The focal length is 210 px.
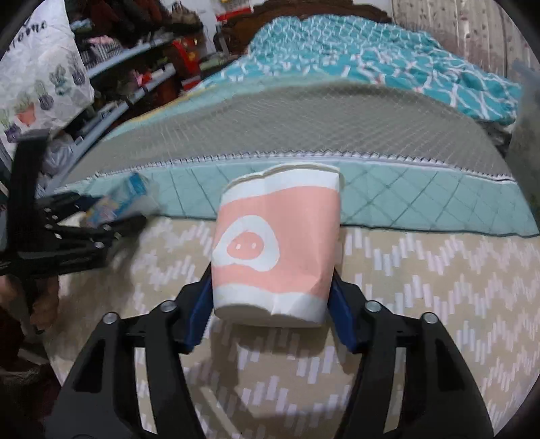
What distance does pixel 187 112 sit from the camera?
1.376ft

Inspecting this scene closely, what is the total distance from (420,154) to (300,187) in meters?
0.179

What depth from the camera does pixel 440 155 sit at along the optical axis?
17.3 cm

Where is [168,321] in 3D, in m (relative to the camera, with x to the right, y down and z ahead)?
(-0.038, 0.040, 0.064)

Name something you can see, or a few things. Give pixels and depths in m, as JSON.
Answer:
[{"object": "teal patterned duvet", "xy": [387, 57], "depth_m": 0.504}]

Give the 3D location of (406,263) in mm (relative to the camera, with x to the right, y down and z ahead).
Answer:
(93, 32, 116)

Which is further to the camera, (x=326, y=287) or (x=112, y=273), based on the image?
(x=112, y=273)

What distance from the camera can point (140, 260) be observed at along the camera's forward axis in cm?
16.7

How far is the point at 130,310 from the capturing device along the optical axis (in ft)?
0.445

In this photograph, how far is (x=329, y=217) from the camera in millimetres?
98

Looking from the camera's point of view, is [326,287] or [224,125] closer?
[326,287]

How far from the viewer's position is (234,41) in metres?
1.591

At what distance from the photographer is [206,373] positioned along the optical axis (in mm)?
99

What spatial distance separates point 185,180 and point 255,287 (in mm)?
185

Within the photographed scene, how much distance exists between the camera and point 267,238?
0.096 m

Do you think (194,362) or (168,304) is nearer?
(168,304)

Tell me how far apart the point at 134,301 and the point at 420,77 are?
0.724 meters

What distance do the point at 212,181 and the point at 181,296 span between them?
15.1 cm
